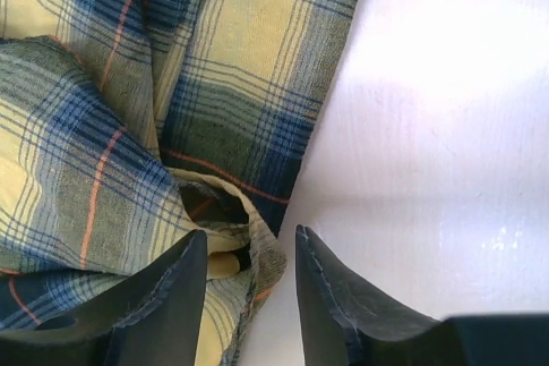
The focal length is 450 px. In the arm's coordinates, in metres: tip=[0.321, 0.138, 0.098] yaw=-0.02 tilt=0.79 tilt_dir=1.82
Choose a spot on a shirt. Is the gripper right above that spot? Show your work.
Shirt: pixel (49, 110)
Going straight down, the gripper lands at: (291, 204)
Error right in the image ≈ -0.081 m
Error up in the image ≈ 0.044 m
Image right, in the arm's axes = (cos(yaw), sin(yaw)) = (cos(-0.02), sin(-0.02)) = (1.000, -0.020)
Image up, in the arm's axes = (-sin(yaw), cos(yaw)) = (0.020, 1.000)
Move = error right × image right + error up × image up = -0.081 × (1.000, -0.020) + 0.044 × (0.020, 1.000) = (-0.080, 0.046) m
Goal = tip + move = (0.321, 0.138) + (-0.080, 0.046) = (0.241, 0.184) m
Length of the move = √((-0.080)² + 0.046²) = 0.092 m
Lined up (within 0.02 m)? 0.092 ≥ 0.02, so no
